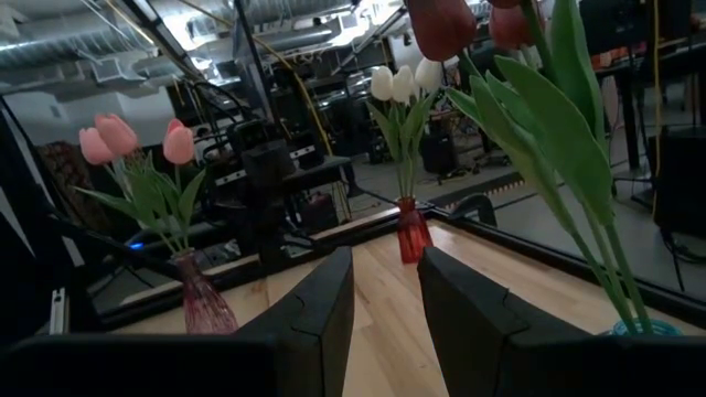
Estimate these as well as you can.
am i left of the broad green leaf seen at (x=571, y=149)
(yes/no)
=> yes
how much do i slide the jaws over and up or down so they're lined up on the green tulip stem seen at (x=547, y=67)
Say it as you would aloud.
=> right: seventy-nine millimetres, up: fifty-five millimetres
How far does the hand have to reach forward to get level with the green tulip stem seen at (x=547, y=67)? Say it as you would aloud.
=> eighty-three millimetres
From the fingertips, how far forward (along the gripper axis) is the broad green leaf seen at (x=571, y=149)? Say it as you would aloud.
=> sixty-five millimetres
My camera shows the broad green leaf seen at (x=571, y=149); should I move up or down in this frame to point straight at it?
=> up
